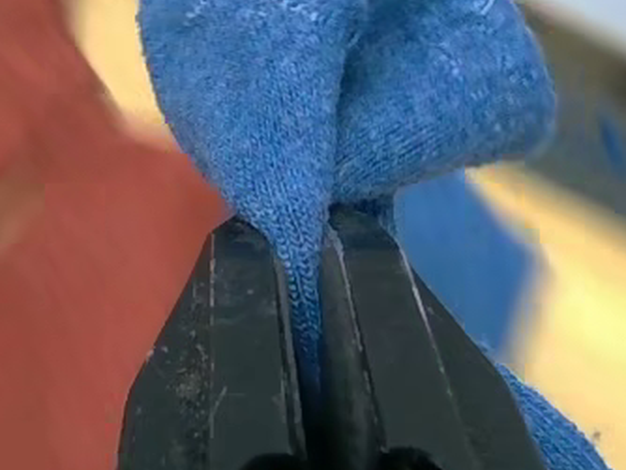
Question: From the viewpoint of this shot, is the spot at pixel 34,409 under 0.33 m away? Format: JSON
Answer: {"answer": true}

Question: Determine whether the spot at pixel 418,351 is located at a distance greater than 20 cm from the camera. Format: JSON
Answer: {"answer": false}

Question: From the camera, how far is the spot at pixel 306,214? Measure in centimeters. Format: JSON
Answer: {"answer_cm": 8.9}

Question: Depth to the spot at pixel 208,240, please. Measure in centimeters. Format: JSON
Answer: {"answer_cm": 8.9}

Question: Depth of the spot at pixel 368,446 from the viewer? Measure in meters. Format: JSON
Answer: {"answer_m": 0.064}

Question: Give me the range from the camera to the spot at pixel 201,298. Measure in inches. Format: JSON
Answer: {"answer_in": 3.0}

